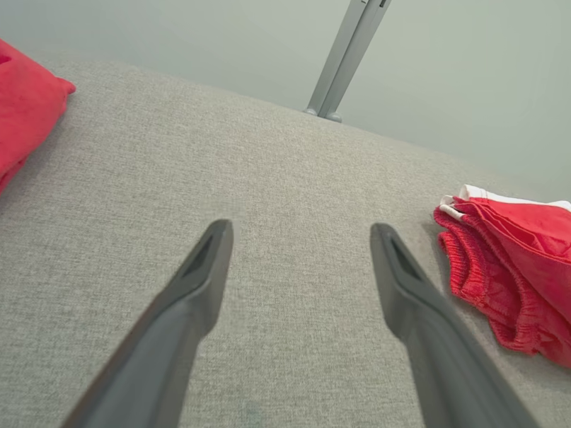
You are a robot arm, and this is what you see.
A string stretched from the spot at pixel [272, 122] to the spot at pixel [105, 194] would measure 0.188 m.
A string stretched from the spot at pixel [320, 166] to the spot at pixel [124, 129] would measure 0.163 m.
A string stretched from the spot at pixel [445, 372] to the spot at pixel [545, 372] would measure 0.241 m.
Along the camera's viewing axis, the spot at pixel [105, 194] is 0.203 m out.
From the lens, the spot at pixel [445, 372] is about 0.067 m away.
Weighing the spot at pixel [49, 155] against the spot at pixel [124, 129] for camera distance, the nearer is the spot at pixel [49, 155].
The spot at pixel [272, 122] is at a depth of 0.345 m.
